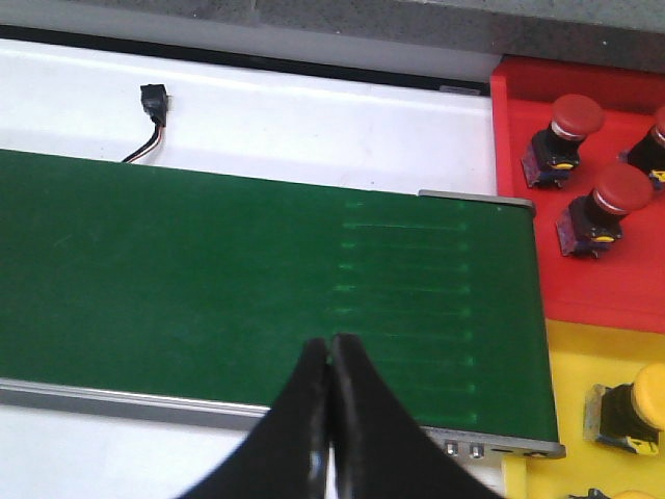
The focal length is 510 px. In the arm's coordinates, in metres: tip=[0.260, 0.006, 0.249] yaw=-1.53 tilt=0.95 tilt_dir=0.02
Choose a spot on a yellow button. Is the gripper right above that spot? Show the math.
Yellow button: pixel (649, 382)
Spot straight below the gripper: (335, 488)
Error right in the image ≈ 0.171 m
Error up in the image ≈ 0.050 m
Image right, in the arm's axes = (cos(yaw), sin(yaw)) = (cos(-1.53), sin(-1.53)) = (0.041, -0.999)
Image up, in the arm's axes = (-sin(yaw), cos(yaw)) = (0.999, 0.041)
Move = error right × image right + error up × image up = 0.171 × (0.041, -0.999) + 0.050 × (0.999, 0.041) = (0.057, -0.169) m
New position = tip + move = (0.260, 0.006) + (0.057, -0.169) = (0.317, -0.163) m
Length of the move = √(0.057² + (-0.169)²) = 0.178 m
Lined up (within 0.02 m)? 0.178 ≥ 0.02, so no
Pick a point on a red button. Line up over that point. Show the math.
Red button: pixel (578, 114)
Spot straight below the gripper: (335, 488)
Error right in the image ≈ 0.180 m
Error up in the image ≈ 0.240 m
Image right, in the arm's axes = (cos(yaw), sin(yaw)) = (cos(-1.53), sin(-1.53)) = (0.041, -0.999)
Image up, in the arm's axes = (-sin(yaw), cos(yaw)) = (0.999, 0.041)
Move = error right × image right + error up × image up = 0.180 × (0.041, -0.999) + 0.240 × (0.999, 0.041) = (0.247, -0.170) m
New position = tip + move = (0.260, 0.006) + (0.247, -0.170) = (0.507, -0.164) m
Length of the move = √(0.247² + (-0.170)²) = 0.300 m
Already lined up (within 0.02 m)? 0.300 ≥ 0.02, so no
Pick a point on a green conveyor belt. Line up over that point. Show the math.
Green conveyor belt: pixel (151, 280)
Spot straight below the gripper: (335, 488)
Error right in the image ≈ -0.107 m
Error up in the image ≈ 0.111 m
Image right, in the arm's axes = (cos(yaw), sin(yaw)) = (cos(-1.53), sin(-1.53)) = (0.041, -0.999)
Image up, in the arm's axes = (-sin(yaw), cos(yaw)) = (0.999, 0.041)
Move = error right × image right + error up × image up = -0.107 × (0.041, -0.999) + 0.111 × (0.999, 0.041) = (0.107, 0.111) m
New position = tip + move = (0.260, 0.006) + (0.107, 0.111) = (0.367, 0.117) m
Length of the move = √(0.107² + 0.111²) = 0.154 m
Already lined up (within 0.02 m)? 0.154 ≥ 0.02, so no
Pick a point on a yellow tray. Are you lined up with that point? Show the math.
Yellow tray: pixel (587, 353)
Spot straight below the gripper: (335, 488)
Error right in the image ≈ 0.178 m
Error up in the image ≈ 0.092 m
Image right, in the arm's axes = (cos(yaw), sin(yaw)) = (cos(-1.53), sin(-1.53)) = (0.041, -0.999)
Image up, in the arm's axes = (-sin(yaw), cos(yaw)) = (0.999, 0.041)
Move = error right × image right + error up × image up = 0.178 × (0.041, -0.999) + 0.092 × (0.999, 0.041) = (0.099, -0.174) m
New position = tip + move = (0.260, 0.006) + (0.099, -0.174) = (0.359, -0.168) m
Length of the move = √(0.099² + (-0.174)²) = 0.200 m
Lined up (within 0.02 m)? 0.200 ≥ 0.02, so no
